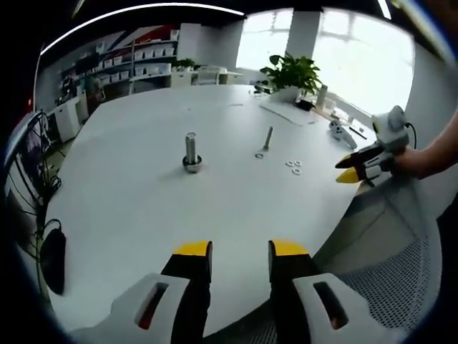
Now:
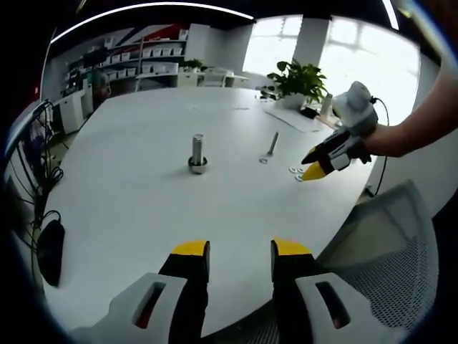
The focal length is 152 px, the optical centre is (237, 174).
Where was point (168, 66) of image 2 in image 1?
[161, 67]
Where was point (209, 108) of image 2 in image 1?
[203, 106]
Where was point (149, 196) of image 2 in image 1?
[146, 199]
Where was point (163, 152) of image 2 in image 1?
[158, 153]
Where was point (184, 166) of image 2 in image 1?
[180, 166]
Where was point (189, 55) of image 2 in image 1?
[182, 55]
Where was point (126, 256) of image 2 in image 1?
[126, 260]
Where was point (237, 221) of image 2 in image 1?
[234, 219]
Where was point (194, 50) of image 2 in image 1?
[186, 49]
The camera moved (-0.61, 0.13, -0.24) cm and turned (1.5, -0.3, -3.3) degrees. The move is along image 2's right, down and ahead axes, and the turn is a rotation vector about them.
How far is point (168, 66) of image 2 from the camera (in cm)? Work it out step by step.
Match in image 1: (161, 67)
Lens distortion: too large to triangulate
Depth by eye ≈ 234.4 cm
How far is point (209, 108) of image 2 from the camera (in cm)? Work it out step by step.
Match in image 1: (203, 106)
Lens distortion: too large to triangulate
Depth by eye ≈ 57.4 cm
